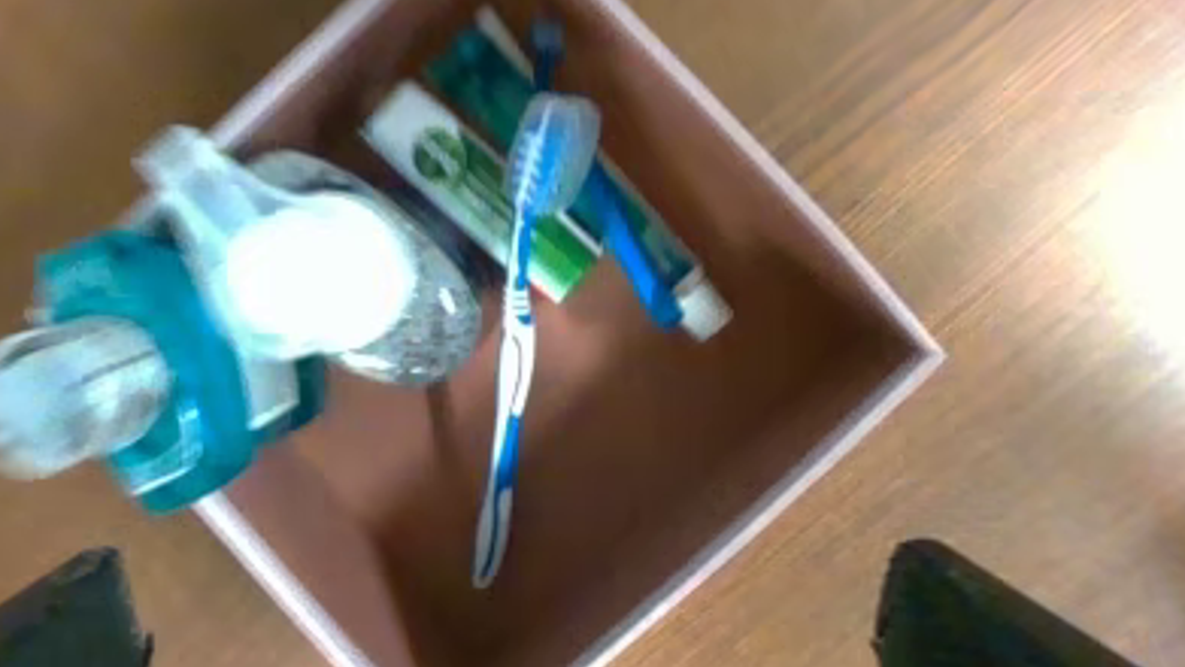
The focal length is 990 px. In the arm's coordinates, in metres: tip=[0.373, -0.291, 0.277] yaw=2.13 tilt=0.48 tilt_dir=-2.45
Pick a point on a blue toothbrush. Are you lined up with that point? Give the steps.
Blue toothbrush: pixel (556, 144)
Spot straight below the gripper: (570, 356)
Gap right in the image ≈ -0.003 m
Gap up in the image ≈ 0.071 m
Image right, in the arm's axes = (cos(yaw), sin(yaw)) = (cos(2.13), sin(2.13)) = (-0.531, 0.848)
Image up, in the arm's axes = (-sin(yaw), cos(yaw)) = (-0.848, -0.531)
Move = gap right × image right + gap up × image up = -0.003 × (-0.531, 0.848) + 0.071 × (-0.848, -0.531) = (-0.059, -0.040) m
Target = tip + move = (0.373, -0.291) + (-0.059, -0.040) = (0.314, -0.331) m
Distance to move = √((-0.059)² + (-0.040)²) = 0.071 m
Lined up (within 0.02 m)? 0.071 ≥ 0.02, so no
